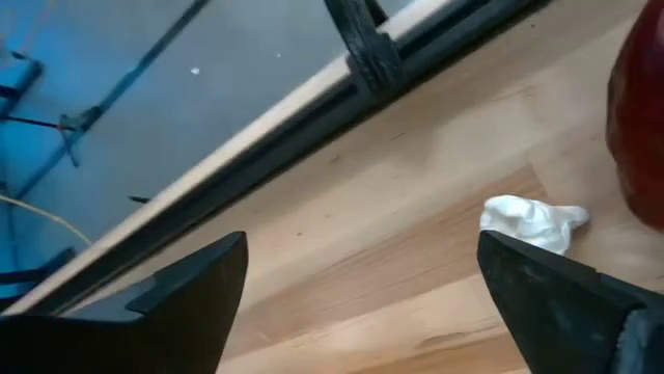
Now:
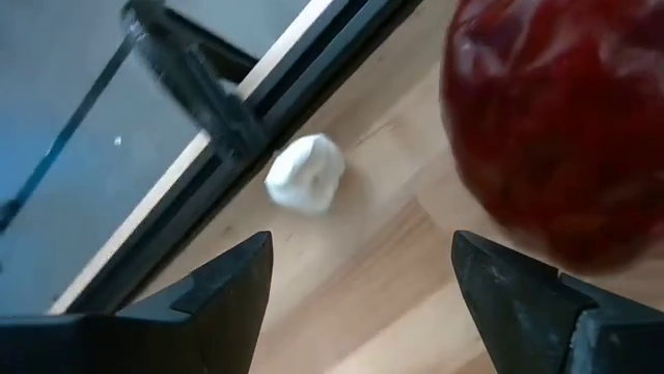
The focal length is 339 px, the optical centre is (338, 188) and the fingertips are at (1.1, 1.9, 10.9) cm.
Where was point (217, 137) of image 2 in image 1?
[360, 67]
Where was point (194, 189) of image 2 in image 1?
[323, 113]
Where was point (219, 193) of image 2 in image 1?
[342, 122]
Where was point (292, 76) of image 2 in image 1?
[440, 30]
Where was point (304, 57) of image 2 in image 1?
[453, 16]
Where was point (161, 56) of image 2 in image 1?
out of view
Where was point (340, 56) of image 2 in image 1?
[485, 24]
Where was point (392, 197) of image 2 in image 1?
[507, 160]
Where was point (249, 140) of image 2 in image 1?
[391, 76]
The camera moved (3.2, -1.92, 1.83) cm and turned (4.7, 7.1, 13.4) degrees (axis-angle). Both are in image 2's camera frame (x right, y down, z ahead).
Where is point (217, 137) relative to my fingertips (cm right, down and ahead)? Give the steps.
Same point in image 1: (360, 67)
Lens distortion: small
With the camera's turn undone = (360, 67) rotated by (-4.7, -7.1, -13.4) degrees = (293, 100)
Disparity in x = 293 − 217 = 76 px
Pixels from centre = 293 − 338 = -45 px
Depth = (focal length × move right − pixels from centre × move ahead) ÷ disparity = (339 × 3.2 − (-45) × 1.83) ÷ 76 = (1084.8 − (-82.35)) ÷ 76 = 1167.15 ÷ 76 = 15.4 cm
Right of the camera = (x − centre x) × depth ÷ focal length = (217 − 338) × 15.4 ÷ 339 = -5.5 cm
Down from the camera = (y − centre y) × depth ÷ focal length = (137 − 188) × 15.4 ÷ 339 = -2.3 cm
From the fingertips = (right, down, depth) − fingertips = (-5.5, -2.3, 15.4) − (1.1, 1.9, 10.9) = (-6.6, -4.2, 4.5) cm
Would the fingertips close on that exact spot? no
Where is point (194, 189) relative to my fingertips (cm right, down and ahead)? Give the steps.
Same point in image 1: (323, 113)
Lens distortion: small
With the camera's turn undone = (323, 113) rotated by (-4.7, -7.1, -13.4) degrees = (267, 151)
Disparity in x = 267 − 194 = 73 px
Pixels from centre = 267 − 338 = -71 px
Depth = (focal length × move right − pixels from centre × move ahead) ÷ disparity = (339 × 3.2 − (-71) × 1.83) ÷ 73 = (1084.8 − (-129.93)) ÷ 73 = 1214.73 ÷ 73 = 16.6 cm
Right of the camera = (x − centre x) × depth ÷ focal length = (194 − 338) × 16.6 ÷ 339 = -7.1 cm
Down from the camera = (y − centre y) × depth ÷ focal length = (189 − 188) × 16.6 ÷ 339 = 0.0 cm
From the fingertips = (right, down, depth) − fingertips = (-7.1, 0.0, 16.6) − (1.1, 1.9, 10.9) = (-8.2, -1.9, 5.7) cm
Would the fingertips close on that exact spot? no
